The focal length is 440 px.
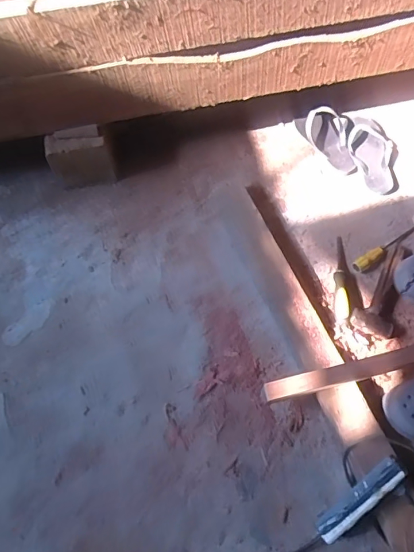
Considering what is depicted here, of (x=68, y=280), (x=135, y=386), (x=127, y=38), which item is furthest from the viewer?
(x=68, y=280)

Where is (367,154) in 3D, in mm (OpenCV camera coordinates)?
(426, -323, 1139)

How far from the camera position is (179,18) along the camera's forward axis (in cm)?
85.9

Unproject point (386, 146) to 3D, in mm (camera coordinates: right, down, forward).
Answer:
(486, -352, 1160)

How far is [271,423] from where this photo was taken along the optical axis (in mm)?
927

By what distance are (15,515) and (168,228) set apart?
2.205ft

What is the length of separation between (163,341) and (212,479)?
0.990ft

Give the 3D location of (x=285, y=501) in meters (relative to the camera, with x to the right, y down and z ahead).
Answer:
(0.154, 0.437, 0.872)

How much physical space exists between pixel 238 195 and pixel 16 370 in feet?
2.11

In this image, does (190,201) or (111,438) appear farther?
(190,201)

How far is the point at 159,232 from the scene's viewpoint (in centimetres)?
110.0

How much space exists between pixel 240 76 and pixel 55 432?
87.9 cm

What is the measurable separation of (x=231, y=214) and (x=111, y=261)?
31.3cm

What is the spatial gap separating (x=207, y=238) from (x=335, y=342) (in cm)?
38.5

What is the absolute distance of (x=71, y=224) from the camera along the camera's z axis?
1125 millimetres

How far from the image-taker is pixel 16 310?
105.7 centimetres

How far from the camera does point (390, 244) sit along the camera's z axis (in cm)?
104.6

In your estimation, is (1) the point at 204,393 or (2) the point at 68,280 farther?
(2) the point at 68,280

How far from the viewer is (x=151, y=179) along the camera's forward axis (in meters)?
1.16

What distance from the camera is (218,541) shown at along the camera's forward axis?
860mm

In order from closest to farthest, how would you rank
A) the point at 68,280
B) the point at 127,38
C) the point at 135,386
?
the point at 127,38 < the point at 135,386 < the point at 68,280

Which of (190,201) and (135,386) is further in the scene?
(190,201)

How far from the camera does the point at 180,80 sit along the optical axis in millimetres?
988
